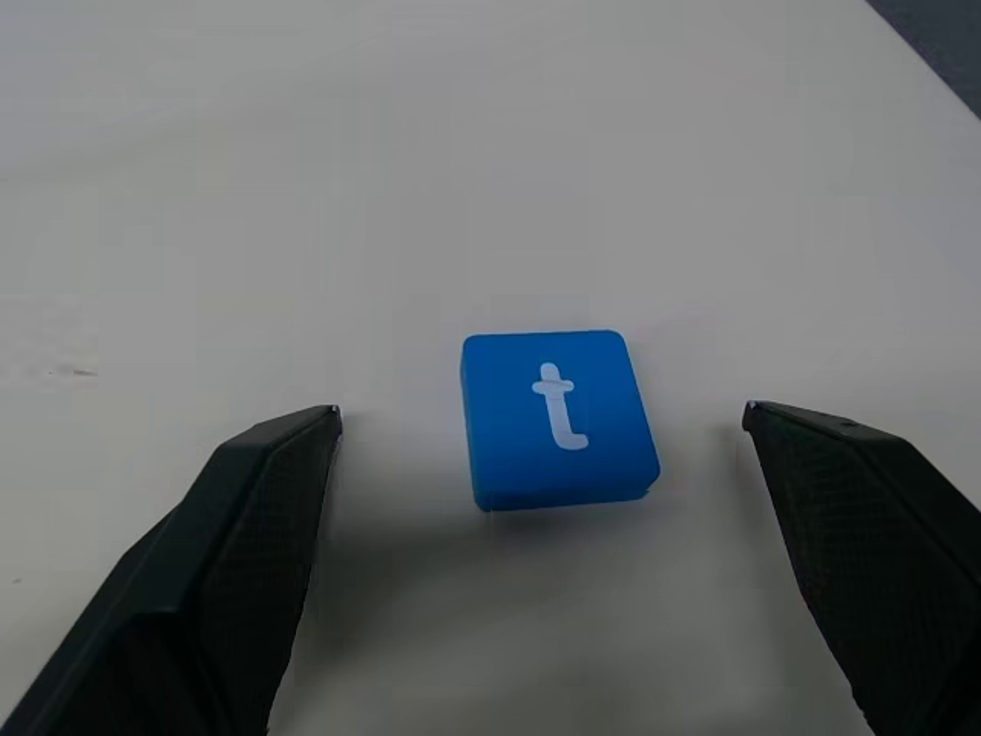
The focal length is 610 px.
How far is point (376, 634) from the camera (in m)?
0.094
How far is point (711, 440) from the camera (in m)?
0.118
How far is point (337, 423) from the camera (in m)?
0.106
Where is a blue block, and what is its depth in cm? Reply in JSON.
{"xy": [557, 420], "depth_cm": 10.3}
